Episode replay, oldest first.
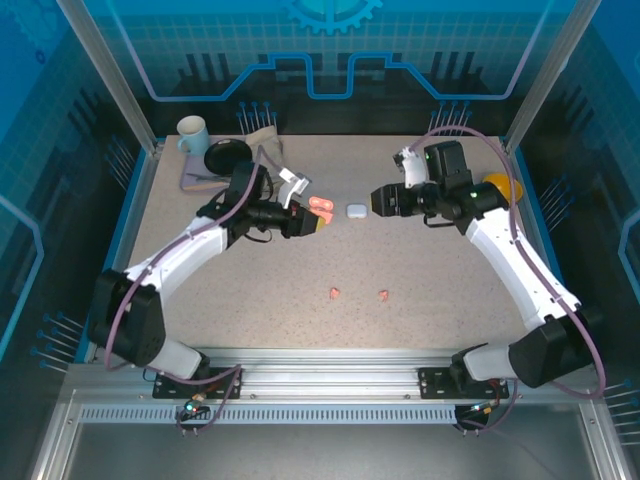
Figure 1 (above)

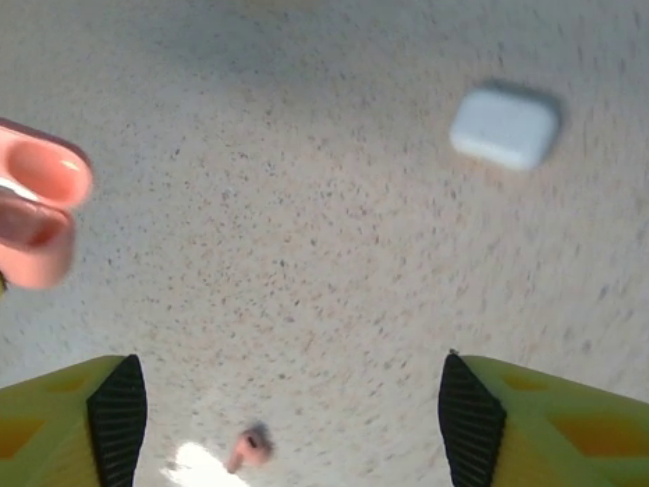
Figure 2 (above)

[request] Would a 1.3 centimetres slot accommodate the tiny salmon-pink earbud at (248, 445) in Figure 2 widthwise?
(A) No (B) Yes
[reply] A
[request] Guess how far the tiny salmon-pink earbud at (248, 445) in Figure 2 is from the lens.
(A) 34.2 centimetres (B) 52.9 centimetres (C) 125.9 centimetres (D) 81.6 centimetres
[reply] A
